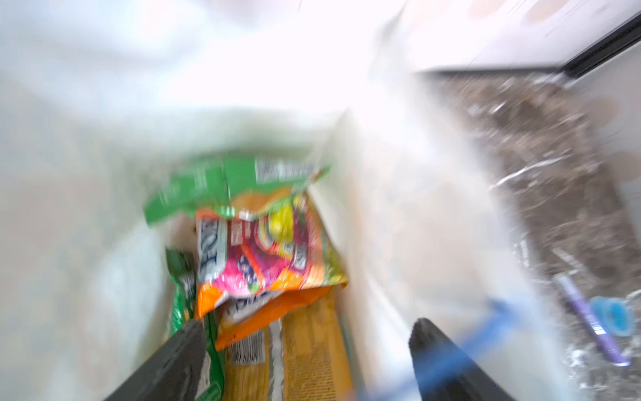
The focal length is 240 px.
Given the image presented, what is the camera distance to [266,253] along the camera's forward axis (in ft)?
0.728

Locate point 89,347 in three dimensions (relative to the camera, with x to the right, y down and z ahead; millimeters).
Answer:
(-125, 74, 127)

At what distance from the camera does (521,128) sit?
0.460 meters

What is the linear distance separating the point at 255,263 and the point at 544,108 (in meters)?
0.592

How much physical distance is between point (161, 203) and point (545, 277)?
524 mm

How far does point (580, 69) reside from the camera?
53.3 centimetres

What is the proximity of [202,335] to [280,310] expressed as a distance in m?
0.159

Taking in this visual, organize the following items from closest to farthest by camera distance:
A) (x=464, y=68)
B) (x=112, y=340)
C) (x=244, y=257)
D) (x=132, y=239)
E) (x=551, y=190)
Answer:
(x=112, y=340), (x=132, y=239), (x=244, y=257), (x=551, y=190), (x=464, y=68)

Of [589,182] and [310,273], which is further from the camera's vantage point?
[589,182]

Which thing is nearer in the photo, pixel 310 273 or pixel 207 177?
pixel 207 177

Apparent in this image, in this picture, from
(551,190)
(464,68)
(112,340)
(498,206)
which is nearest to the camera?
(112,340)

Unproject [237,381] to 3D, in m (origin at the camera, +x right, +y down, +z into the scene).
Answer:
(-0.086, 0.174, 0.251)

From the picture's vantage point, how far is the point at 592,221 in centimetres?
44.1

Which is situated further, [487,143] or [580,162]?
[580,162]

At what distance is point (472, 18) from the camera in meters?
0.390

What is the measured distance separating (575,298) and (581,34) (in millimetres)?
442

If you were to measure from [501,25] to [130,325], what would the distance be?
2.000ft

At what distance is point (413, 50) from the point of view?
0.429 metres

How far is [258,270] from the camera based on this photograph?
8.48 inches

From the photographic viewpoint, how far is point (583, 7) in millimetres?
410

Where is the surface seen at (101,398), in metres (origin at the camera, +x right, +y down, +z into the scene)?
(-0.121, 0.103, 0.130)

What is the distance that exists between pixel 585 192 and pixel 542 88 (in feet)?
0.649

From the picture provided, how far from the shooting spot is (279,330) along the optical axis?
26.4 cm
